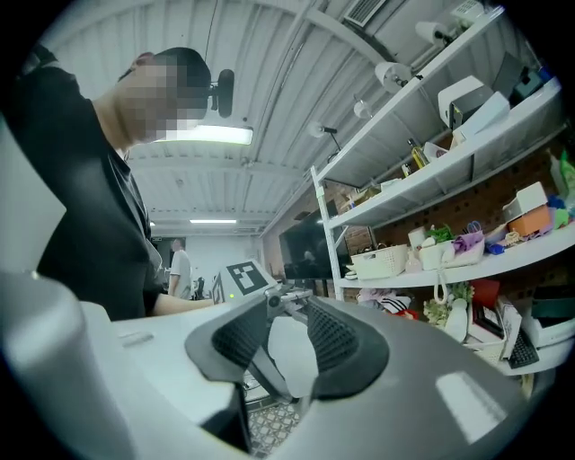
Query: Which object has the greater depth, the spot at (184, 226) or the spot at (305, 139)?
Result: the spot at (184, 226)
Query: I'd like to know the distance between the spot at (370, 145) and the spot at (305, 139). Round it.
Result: approximately 1.3 meters
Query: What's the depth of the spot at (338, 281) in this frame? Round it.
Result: approximately 0.9 meters
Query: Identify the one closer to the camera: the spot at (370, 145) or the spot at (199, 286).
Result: the spot at (370, 145)
